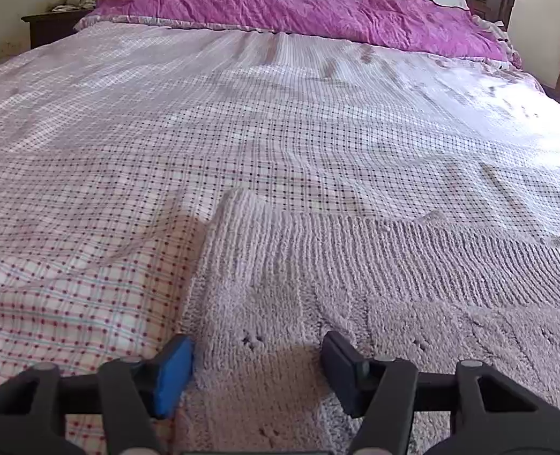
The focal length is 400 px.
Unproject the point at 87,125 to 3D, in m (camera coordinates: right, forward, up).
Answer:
(-0.196, 0.365, 0.108)

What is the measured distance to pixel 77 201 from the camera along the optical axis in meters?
0.24

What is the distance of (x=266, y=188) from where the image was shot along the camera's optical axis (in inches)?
11.34

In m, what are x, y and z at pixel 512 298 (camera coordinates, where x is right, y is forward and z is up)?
(0.142, 0.210, -0.041)

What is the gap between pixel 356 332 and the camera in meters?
0.17

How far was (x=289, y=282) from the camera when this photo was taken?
18.8 cm

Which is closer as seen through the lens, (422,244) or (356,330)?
(356,330)

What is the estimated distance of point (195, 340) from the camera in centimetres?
15.1

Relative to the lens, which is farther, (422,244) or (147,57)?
(147,57)

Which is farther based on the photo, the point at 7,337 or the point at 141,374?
the point at 7,337

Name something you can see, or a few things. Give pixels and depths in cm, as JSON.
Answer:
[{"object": "checked bedsheet", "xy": [36, 185], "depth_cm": 24.9}, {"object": "purple quilt", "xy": [293, 8], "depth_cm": 121.4}, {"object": "lilac knitted garment", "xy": [411, 281], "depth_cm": 20.7}]

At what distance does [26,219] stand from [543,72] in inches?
102.89

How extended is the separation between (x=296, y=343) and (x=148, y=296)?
0.07 meters

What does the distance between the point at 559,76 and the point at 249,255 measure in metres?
2.62

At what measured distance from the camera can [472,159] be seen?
0.41m

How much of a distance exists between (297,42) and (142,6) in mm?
552

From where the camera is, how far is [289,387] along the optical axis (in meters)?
0.14

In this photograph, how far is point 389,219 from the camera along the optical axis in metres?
0.28
